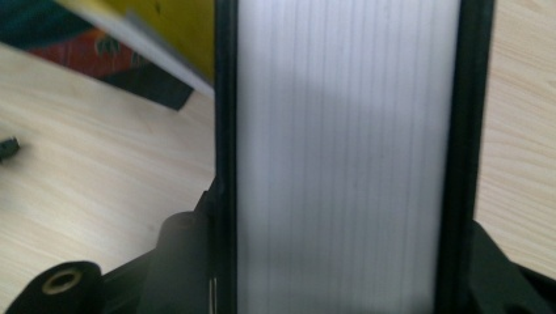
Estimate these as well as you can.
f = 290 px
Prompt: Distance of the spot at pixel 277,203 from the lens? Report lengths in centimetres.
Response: Close to 6.1 centimetres.

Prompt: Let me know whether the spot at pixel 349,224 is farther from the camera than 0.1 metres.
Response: Nope

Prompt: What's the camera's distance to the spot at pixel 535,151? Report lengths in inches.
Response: About 10.5 inches from the camera.

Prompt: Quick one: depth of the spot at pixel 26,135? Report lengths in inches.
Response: I'd say 10.6 inches.

